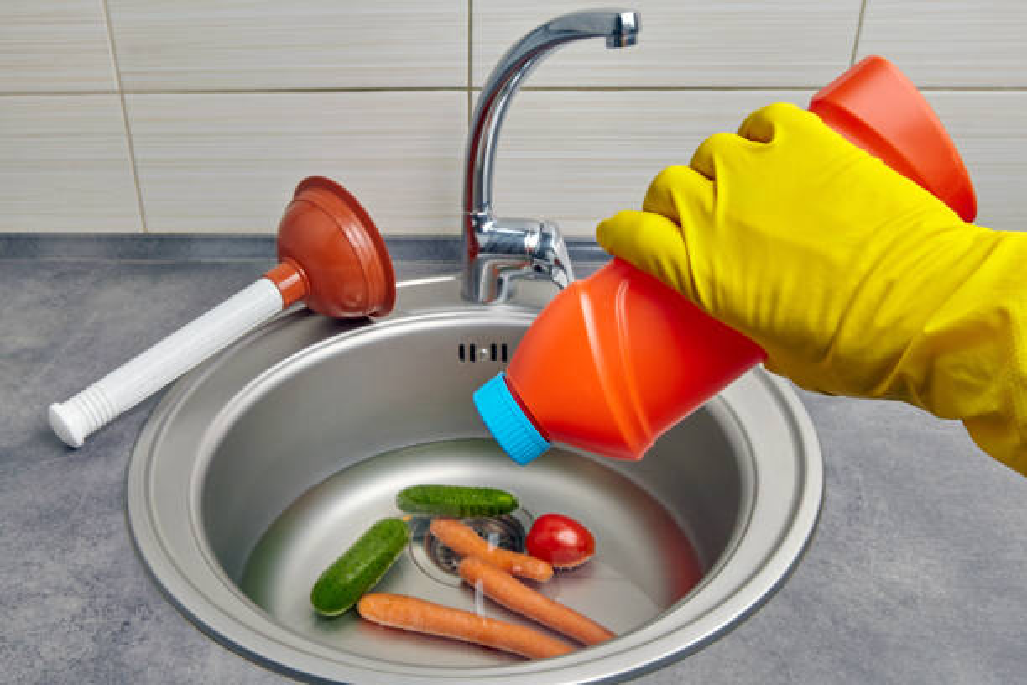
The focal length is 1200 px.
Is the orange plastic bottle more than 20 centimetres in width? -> No.
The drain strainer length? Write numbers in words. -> Ten centimetres.
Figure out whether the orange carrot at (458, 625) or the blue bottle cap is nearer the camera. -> The blue bottle cap.
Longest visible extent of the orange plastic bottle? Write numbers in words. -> Thirty-one centimetres.
